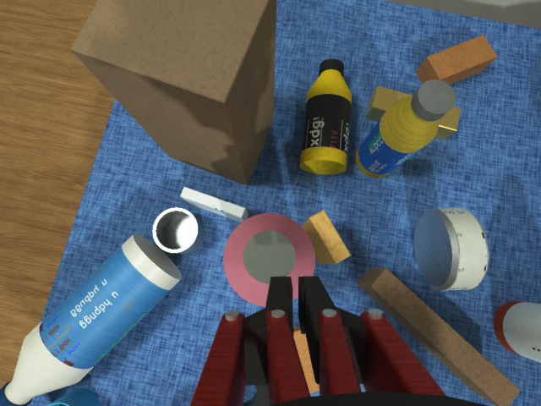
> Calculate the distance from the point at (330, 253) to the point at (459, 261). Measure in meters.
0.122
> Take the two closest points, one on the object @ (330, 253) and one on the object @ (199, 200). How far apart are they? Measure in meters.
0.064
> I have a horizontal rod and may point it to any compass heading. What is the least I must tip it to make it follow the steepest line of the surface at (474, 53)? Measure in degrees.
0
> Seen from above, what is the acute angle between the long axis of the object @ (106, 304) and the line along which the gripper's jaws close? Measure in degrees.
45
